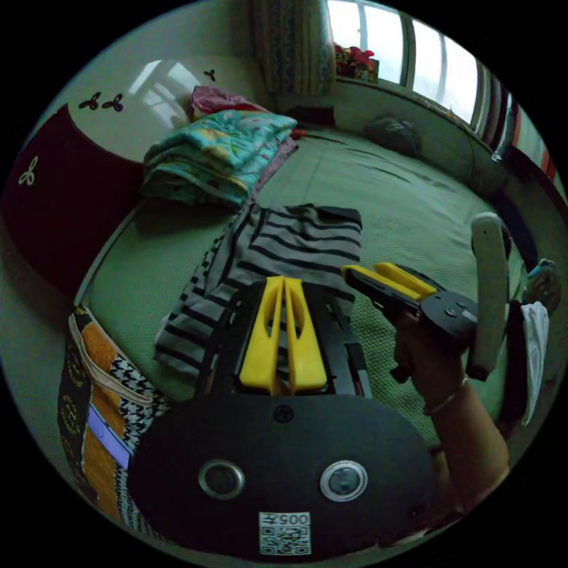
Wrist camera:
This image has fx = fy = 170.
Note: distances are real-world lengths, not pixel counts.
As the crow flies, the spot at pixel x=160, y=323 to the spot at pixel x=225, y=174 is 0.35 metres.
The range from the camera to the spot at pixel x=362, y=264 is 0.29 metres.
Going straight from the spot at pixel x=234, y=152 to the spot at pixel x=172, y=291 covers 0.33 metres.
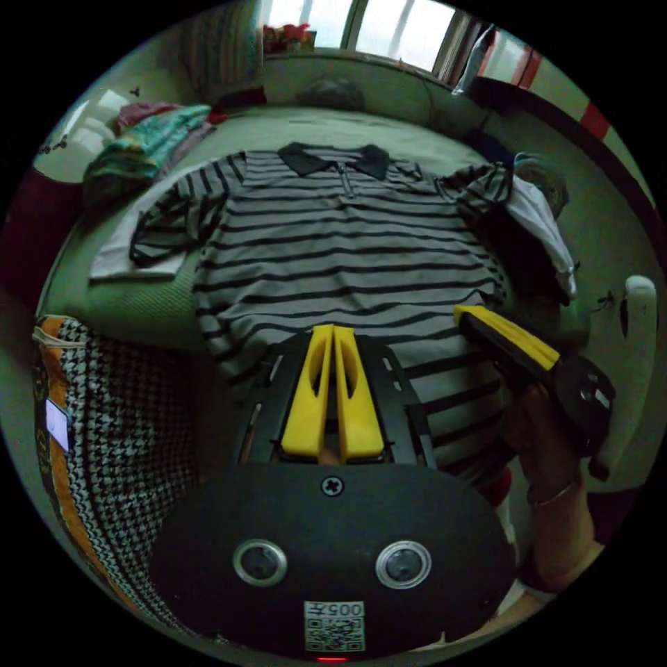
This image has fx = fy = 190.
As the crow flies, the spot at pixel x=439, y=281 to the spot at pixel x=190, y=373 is 0.74 metres.
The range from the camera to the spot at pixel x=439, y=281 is 0.27 metres.
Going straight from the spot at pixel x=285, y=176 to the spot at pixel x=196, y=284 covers 0.28 metres.
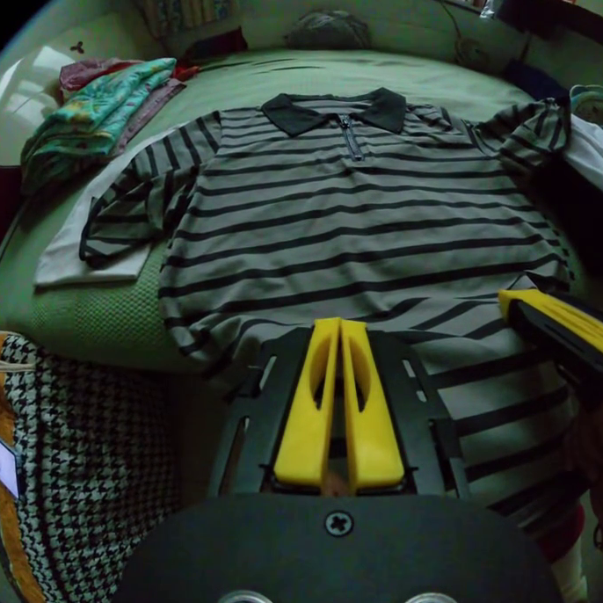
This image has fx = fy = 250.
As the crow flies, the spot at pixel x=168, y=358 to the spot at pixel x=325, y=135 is 0.39 metres.
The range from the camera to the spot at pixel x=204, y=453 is 0.54 metres.
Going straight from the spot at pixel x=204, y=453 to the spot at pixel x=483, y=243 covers 0.73 metres.
